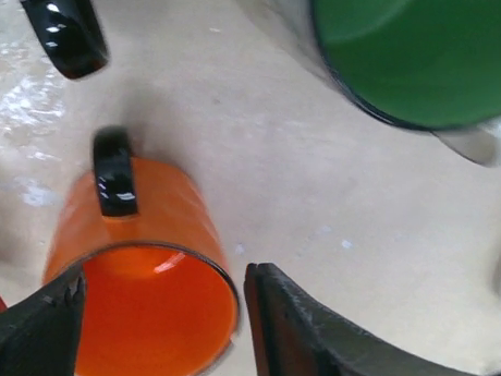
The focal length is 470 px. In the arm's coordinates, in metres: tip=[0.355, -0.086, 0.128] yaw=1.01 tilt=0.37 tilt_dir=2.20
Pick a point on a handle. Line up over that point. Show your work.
Handle: at (60, 10)
Going straight down, the gripper lands at: (154, 140)
Error right in the image ≈ -0.030 m
Error up in the image ≈ 0.074 m
Image right, in the arm's axes = (cos(yaw), sin(yaw)) = (cos(1.01), sin(1.01)) = (0.532, 0.847)
Image up, in the arm's axes = (-sin(yaw), cos(yaw)) = (-0.847, 0.532)
Move = error right × image right + error up × image up = -0.030 × (0.532, 0.847) + 0.074 × (-0.847, 0.532) = (-0.079, 0.014) m
New position = tip + move = (0.355, -0.086) + (-0.079, 0.014) = (0.276, -0.072) m
Length of the move = √((-0.079)² + 0.014²) = 0.080 m
Lined up before the move (within 0.02 m)? 0.080 ≥ 0.02, so no
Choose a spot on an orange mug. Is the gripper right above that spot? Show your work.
Orange mug: at (134, 230)
Going straight down, the gripper lands at: (154, 140)
Error right in the image ≈ -0.012 m
Error up in the image ≈ -0.005 m
Image right, in the arm's axes = (cos(yaw), sin(yaw)) = (cos(1.01), sin(1.01)) = (0.532, 0.847)
Image up, in the arm's axes = (-sin(yaw), cos(yaw)) = (-0.847, 0.532)
Move = error right × image right + error up × image up = -0.012 × (0.532, 0.847) + (-0.005) × (-0.847, 0.532) = (-0.002, -0.013) m
New position = tip + move = (0.355, -0.086) + (-0.002, -0.013) = (0.353, -0.099) m
Length of the move = √((-0.002)² + (-0.013)²) = 0.013 m
Lined up (within 0.02 m)? 0.013 < 0.02, so yes
